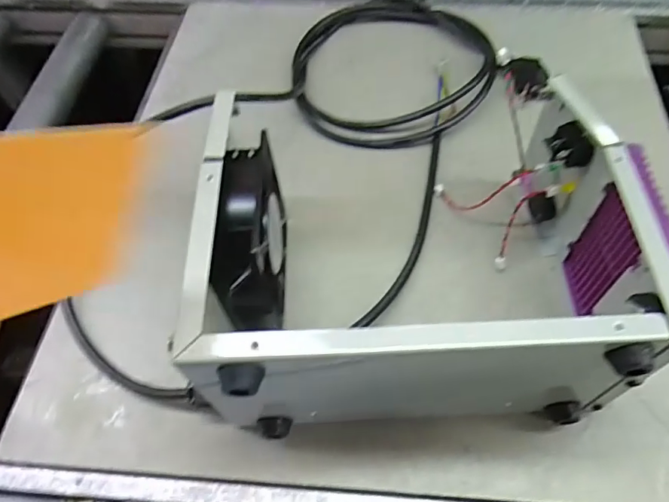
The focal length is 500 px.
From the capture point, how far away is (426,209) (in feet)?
1.61

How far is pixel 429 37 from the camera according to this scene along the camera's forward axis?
598 mm

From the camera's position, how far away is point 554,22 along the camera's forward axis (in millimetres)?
628

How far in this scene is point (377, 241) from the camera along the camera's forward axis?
47.3 centimetres

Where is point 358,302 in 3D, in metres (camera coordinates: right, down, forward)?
(0.022, 0.045, 0.438)

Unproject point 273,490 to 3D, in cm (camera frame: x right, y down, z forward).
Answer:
(-4.5, 17.7, 37.3)

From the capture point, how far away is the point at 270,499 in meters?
0.37

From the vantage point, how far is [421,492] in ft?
1.20

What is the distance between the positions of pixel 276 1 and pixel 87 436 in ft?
1.86

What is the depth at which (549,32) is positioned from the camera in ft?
2.06

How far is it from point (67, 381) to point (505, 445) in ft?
1.18

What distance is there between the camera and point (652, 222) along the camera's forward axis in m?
0.29

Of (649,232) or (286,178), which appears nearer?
(649,232)

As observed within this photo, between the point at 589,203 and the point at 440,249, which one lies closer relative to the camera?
the point at 589,203

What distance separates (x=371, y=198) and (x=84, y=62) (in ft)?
1.47

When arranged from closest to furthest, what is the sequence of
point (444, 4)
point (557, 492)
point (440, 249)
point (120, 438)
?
point (557, 492) < point (120, 438) < point (440, 249) < point (444, 4)

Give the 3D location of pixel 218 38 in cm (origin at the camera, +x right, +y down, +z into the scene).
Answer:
(-14.6, -26.9, 64.1)

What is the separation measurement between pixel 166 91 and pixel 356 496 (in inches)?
19.06

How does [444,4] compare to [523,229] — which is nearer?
[523,229]

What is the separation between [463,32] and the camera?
23.19 inches

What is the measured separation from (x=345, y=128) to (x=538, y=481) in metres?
0.38

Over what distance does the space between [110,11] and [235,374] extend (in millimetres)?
681

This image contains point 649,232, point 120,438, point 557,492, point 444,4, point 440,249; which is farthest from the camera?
point 444,4
